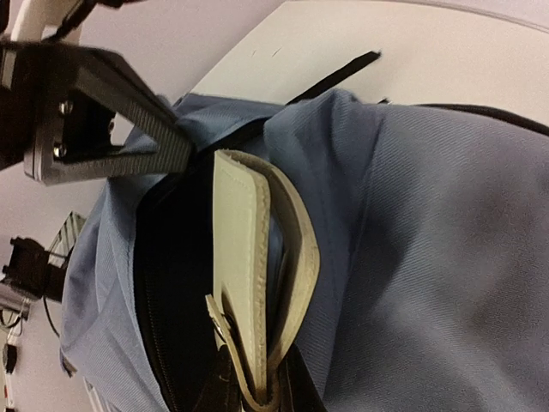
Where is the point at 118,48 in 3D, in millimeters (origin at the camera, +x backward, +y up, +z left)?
(-467, 306, 289)

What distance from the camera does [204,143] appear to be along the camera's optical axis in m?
0.13

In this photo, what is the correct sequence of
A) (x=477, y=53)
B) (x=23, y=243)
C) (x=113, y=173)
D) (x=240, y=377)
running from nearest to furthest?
(x=240, y=377), (x=113, y=173), (x=477, y=53), (x=23, y=243)

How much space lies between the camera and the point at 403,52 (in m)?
0.34

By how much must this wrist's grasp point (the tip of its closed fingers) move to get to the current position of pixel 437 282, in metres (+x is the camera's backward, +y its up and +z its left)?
(-0.019, 0.018, -0.072)

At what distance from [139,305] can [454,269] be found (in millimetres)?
141

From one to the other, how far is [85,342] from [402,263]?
202 millimetres

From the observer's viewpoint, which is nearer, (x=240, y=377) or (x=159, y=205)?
(x=240, y=377)

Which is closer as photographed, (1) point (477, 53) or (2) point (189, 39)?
(1) point (477, 53)

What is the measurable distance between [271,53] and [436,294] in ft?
1.66

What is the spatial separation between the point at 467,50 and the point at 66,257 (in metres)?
0.75

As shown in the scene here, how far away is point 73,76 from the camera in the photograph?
10.0 cm

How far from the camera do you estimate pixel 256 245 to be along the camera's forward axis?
0.195ft

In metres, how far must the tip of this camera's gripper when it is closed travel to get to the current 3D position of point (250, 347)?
0.04

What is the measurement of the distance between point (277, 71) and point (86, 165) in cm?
40.7

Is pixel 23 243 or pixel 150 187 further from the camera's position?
pixel 23 243

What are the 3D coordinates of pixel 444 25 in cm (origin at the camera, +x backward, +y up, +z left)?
(-32.2, 26.4, -25.7)

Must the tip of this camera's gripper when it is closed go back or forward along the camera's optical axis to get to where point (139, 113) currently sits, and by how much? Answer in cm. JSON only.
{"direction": "forward", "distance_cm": 2.1}

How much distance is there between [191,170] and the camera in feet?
0.45

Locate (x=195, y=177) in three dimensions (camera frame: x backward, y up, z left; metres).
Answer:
(-0.141, 0.014, 0.036)

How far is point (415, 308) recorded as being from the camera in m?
0.11

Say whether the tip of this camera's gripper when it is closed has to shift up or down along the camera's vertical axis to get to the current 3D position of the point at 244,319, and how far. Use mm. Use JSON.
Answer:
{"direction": "up", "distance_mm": 25}

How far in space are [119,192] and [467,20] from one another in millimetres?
483

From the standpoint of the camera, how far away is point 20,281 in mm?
330

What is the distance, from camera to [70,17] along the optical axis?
103 mm

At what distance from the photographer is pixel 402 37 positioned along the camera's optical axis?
352mm

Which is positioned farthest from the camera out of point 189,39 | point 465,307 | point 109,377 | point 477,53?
point 189,39
